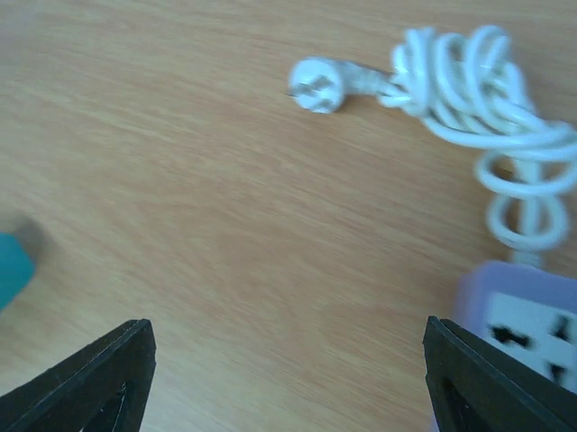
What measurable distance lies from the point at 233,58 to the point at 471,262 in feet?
0.71

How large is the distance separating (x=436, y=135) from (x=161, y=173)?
0.604 feet

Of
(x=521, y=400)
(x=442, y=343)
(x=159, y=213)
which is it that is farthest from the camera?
(x=159, y=213)

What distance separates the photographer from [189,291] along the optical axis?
0.711 ft

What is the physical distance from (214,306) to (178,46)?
0.698 ft

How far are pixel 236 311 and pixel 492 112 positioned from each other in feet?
0.59

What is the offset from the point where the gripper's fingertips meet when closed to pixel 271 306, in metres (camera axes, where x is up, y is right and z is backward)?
(-0.020, -0.009, -0.108)

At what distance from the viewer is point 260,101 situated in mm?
252

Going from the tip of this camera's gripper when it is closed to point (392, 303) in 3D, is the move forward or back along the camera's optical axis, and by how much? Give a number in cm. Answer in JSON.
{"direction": "forward", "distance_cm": 9.4}

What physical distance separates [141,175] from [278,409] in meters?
0.18

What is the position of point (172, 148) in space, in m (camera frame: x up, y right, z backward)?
(0.047, -0.082, -0.256)

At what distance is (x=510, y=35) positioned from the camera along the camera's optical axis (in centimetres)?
22.7

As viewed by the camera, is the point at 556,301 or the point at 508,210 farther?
the point at 508,210

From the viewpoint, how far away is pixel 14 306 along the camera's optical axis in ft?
0.79

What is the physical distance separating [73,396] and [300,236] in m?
0.16

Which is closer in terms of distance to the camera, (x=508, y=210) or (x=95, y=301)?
(x=508, y=210)

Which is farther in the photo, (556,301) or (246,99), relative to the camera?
(246,99)

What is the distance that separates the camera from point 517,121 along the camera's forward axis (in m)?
0.18

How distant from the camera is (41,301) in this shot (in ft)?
0.78

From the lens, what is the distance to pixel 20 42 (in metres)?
0.34

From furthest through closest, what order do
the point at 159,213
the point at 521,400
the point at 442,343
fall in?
the point at 159,213 > the point at 442,343 > the point at 521,400

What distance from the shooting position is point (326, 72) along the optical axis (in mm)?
210

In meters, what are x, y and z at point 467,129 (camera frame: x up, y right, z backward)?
(0.049, 0.105, -0.203)

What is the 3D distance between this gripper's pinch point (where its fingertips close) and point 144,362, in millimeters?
37

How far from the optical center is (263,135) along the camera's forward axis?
242mm

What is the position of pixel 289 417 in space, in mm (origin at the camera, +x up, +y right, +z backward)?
(-106, 2, -182)

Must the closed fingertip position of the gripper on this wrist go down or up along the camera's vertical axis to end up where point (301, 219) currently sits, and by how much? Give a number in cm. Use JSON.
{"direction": "up", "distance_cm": 3.0}
